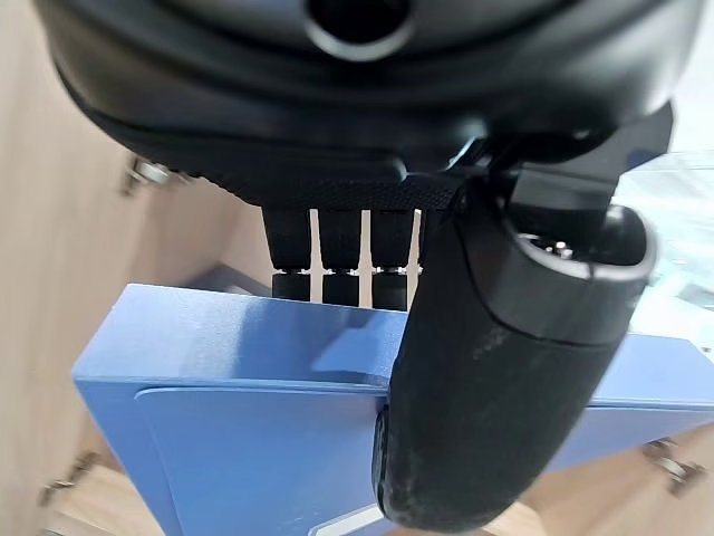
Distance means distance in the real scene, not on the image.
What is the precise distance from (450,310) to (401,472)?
5.7 cm

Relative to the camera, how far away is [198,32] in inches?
1.75

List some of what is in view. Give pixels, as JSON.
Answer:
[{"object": "folder", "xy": [223, 446]}]

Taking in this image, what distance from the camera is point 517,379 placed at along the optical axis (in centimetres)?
7.5

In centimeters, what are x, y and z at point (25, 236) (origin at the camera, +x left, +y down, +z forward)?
(30.9, -3.9, 29.7)

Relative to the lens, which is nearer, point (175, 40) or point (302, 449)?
point (175, 40)

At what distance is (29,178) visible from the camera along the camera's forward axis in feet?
0.908

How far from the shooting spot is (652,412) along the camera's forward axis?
0.489 feet

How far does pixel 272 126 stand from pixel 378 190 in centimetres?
4.1

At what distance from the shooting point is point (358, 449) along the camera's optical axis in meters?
0.139

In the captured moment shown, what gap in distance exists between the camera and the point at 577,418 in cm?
8.2

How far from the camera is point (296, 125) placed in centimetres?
5.7

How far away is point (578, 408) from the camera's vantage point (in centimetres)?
7.9

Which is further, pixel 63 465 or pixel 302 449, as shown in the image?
pixel 63 465

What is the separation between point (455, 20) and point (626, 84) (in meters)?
0.025

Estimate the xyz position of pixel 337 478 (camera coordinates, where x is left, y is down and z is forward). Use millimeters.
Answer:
(16, 94, 160)

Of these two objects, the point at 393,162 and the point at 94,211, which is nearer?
the point at 393,162

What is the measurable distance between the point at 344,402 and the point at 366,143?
81 millimetres
